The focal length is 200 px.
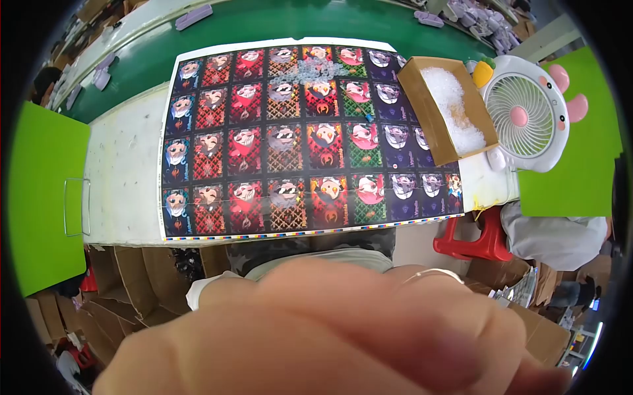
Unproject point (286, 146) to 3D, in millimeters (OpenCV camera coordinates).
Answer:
(-52, -90, 317)

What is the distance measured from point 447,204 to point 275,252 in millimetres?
376

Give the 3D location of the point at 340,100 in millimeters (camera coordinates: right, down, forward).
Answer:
(39, -179, 322)

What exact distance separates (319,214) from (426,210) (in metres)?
0.198

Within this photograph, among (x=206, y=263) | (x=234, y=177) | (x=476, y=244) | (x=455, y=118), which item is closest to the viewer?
(x=234, y=177)

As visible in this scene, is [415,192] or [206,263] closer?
[415,192]

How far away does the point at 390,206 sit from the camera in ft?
1.073

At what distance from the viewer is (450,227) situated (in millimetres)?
973

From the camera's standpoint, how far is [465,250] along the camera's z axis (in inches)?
34.60

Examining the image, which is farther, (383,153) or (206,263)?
(206,263)

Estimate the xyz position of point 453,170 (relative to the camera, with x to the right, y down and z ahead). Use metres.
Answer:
(0.272, -0.065, 0.342)

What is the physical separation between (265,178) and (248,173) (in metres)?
0.029

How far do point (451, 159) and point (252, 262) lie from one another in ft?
1.482

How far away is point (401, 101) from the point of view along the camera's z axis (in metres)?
0.337

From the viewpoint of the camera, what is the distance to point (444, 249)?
1.030 meters

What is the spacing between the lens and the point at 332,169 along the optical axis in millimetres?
322

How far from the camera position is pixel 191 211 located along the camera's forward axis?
294mm

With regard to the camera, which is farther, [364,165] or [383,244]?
[383,244]

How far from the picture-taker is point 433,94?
30.3 centimetres

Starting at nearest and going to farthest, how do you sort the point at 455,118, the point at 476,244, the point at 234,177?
the point at 234,177 < the point at 455,118 < the point at 476,244

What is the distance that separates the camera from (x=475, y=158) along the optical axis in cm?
34.7

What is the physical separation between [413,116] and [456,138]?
9.4cm

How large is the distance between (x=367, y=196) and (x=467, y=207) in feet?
0.772
